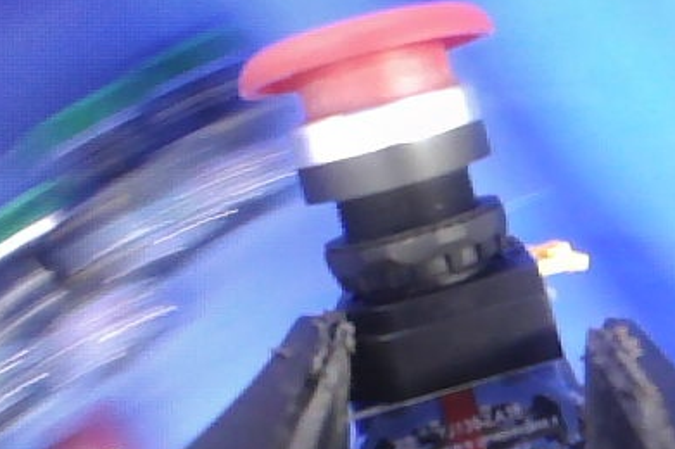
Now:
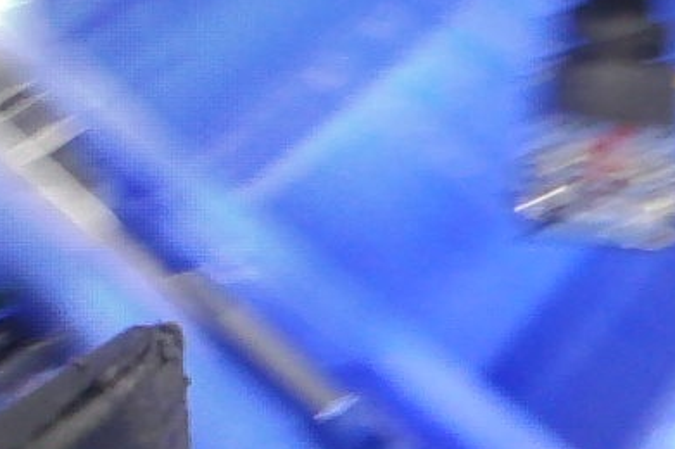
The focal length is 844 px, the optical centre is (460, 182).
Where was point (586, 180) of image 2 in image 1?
moved
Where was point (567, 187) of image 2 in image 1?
moved
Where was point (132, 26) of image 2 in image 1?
out of view
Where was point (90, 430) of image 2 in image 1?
on the gripper
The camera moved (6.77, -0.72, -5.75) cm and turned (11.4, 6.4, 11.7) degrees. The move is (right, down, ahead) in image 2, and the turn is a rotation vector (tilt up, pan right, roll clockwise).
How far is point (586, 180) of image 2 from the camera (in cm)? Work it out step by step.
Same point in image 1: it moved, so can't triangulate
Estimated depth ≈ 19.0 cm
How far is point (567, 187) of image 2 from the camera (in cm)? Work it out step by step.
Same point in image 1: it moved, so can't triangulate
Estimated depth ≈ 19.2 cm
